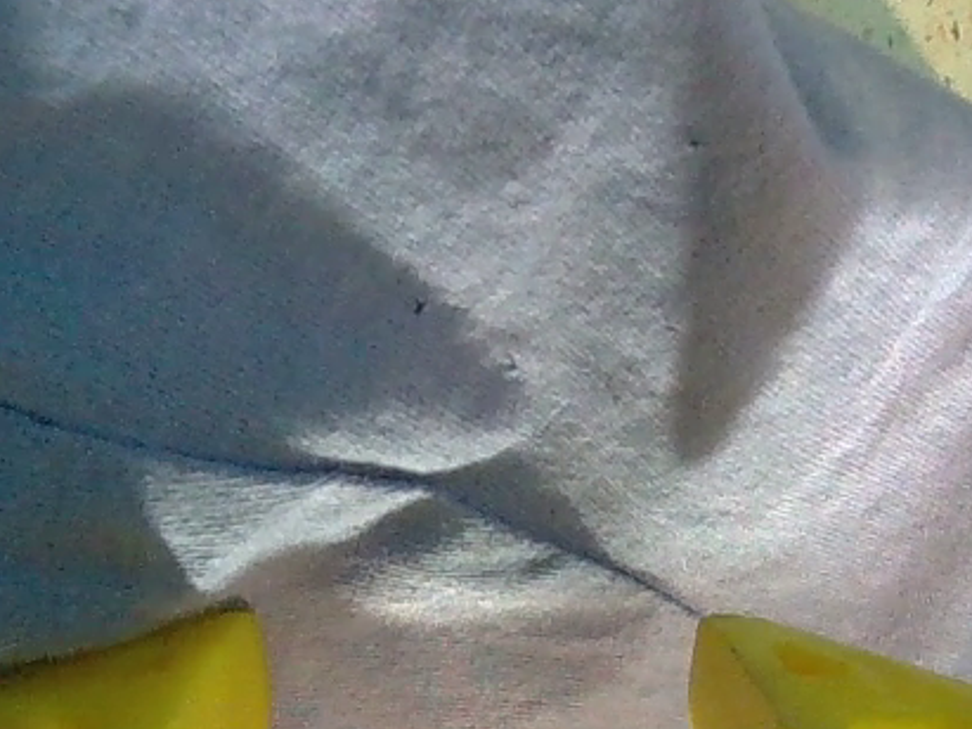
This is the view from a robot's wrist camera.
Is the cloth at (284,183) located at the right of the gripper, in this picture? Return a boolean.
False
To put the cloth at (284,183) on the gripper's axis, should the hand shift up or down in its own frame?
Up
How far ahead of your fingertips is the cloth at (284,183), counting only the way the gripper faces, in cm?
1.0 cm
